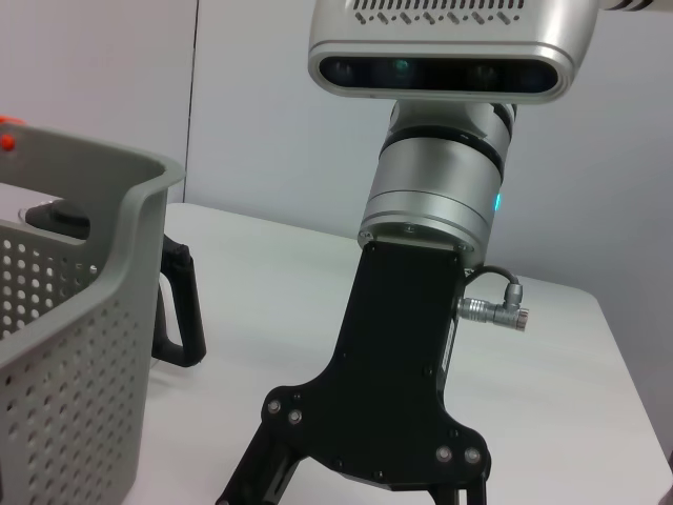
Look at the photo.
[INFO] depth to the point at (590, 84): 77.6 cm
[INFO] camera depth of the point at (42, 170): 36.7 cm
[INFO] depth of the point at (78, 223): 44.3 cm
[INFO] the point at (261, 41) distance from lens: 83.9 cm
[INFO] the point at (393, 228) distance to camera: 26.3 cm
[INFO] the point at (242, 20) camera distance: 83.6 cm
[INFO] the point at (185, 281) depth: 45.1 cm
